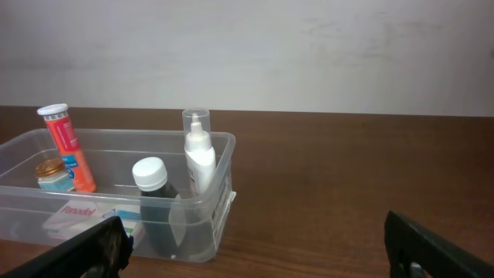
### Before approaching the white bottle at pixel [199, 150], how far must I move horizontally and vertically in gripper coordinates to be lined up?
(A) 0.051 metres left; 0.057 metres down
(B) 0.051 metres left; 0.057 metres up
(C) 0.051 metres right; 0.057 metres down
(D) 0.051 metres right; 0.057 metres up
A

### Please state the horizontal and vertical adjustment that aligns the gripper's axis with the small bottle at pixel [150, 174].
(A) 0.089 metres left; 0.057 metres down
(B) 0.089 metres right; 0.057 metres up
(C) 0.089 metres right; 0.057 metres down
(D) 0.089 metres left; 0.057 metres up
A

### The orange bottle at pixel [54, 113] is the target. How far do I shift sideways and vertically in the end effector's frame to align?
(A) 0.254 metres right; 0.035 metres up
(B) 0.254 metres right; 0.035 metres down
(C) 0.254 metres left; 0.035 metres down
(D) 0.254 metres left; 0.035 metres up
C

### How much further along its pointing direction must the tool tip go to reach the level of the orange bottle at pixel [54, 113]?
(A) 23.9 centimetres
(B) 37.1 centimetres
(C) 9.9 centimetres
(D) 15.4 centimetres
A

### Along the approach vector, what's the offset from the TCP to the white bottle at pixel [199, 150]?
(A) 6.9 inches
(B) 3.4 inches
A

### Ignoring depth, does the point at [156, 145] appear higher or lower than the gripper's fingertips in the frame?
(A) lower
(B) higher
B

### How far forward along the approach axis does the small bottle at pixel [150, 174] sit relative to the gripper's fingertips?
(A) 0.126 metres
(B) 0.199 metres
A

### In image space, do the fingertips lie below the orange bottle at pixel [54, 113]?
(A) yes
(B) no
A

